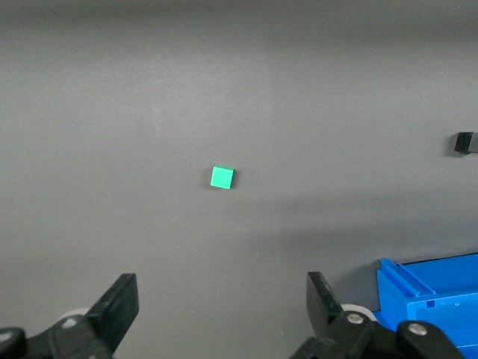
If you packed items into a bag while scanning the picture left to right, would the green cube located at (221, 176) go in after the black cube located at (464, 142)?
no
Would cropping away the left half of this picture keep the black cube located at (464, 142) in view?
yes
